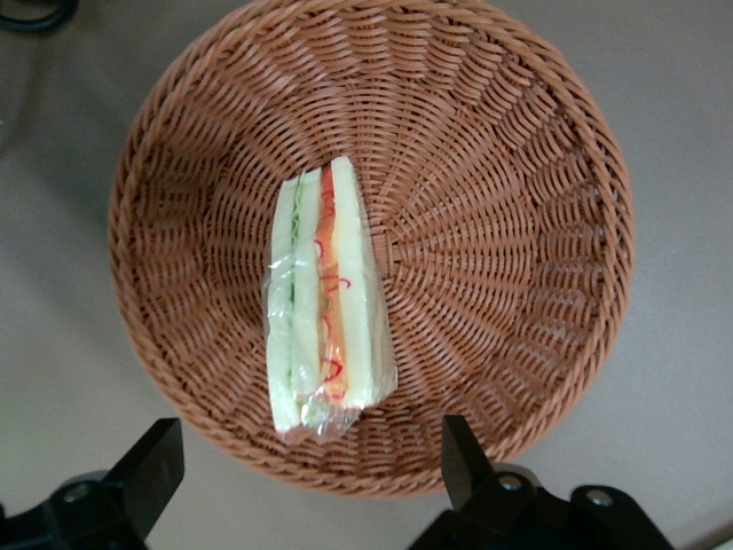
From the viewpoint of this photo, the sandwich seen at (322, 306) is 0.21 meters away.
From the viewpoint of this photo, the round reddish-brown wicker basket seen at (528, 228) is 0.28 meters away.
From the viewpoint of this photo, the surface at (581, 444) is 0.33 meters away.
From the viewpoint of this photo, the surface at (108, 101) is 0.29 meters away.
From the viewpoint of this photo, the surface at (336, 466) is 0.28 meters away.
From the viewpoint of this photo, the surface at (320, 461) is 0.28 meters away.
